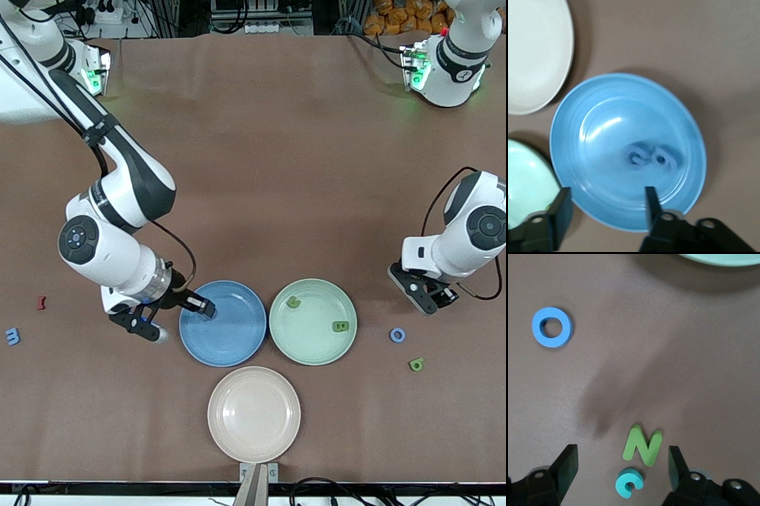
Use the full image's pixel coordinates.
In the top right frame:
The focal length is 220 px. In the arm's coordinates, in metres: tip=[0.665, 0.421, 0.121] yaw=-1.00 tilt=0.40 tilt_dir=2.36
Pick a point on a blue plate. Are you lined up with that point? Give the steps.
Blue plate: at (604, 206)
Spot straight below the gripper: (649, 146)
Offset right in the picture ≈ -0.060 m
Offset up in the picture ≈ -0.092 m
Picture right, in the arm's axes = (cos(yaw), sin(yaw)) = (cos(-1.00), sin(-1.00)) = (0.540, -0.841)
Picture up, in the arm's axes = (-sin(yaw), cos(yaw)) = (0.841, 0.540)
Move = offset right × picture right + offset up × picture up = -0.060 × (0.540, -0.841) + (-0.092) × (0.841, 0.540) = (-0.110, 0.001) m
Goal = tip + move = (0.665, 0.421) + (-0.110, 0.001) = (0.555, 0.422) m
Distance to move = √((-0.110)² + 0.001²) = 0.110 m
Lined up (within 0.02 m)? 0.110 ≥ 0.02, so no
